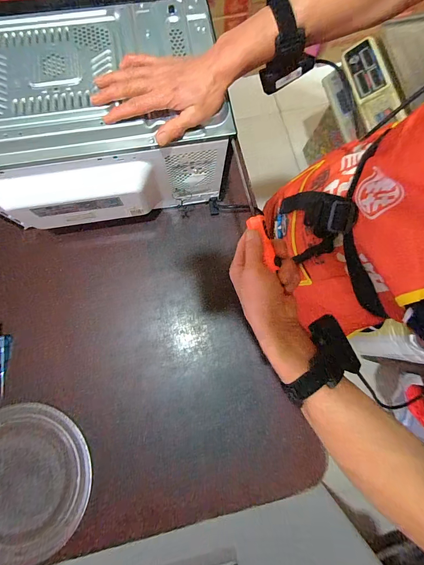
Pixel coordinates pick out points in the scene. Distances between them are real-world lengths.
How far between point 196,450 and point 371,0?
704 mm

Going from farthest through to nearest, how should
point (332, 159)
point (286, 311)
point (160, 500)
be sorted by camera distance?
point (160, 500)
point (332, 159)
point (286, 311)

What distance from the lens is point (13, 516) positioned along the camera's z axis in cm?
56.1

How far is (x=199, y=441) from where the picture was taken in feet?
1.886

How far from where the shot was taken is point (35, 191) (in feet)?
1.372

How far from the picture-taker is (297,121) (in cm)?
143.7

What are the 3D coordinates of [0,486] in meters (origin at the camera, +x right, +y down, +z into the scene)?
(-0.389, 0.370, 0.563)

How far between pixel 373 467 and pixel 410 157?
0.960ft

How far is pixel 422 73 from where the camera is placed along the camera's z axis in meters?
0.801

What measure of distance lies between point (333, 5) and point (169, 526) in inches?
31.12

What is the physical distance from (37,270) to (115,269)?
0.163 metres

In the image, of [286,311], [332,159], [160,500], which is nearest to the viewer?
[286,311]

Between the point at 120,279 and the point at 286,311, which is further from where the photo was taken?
the point at 120,279

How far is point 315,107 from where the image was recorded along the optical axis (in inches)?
55.47

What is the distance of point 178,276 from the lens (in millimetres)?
600

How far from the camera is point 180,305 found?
59.7 cm

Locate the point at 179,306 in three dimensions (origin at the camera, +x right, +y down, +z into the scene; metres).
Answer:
(-0.067, 0.045, 0.597)

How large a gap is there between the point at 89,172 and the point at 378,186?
0.390 meters

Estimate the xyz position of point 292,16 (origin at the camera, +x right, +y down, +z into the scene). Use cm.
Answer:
(9.3, -30.7, 30.1)

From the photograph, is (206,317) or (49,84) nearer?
(49,84)

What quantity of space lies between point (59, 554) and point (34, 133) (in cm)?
70.3

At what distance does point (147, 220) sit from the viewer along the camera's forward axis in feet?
2.015

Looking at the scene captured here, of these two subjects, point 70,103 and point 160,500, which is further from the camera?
point 160,500
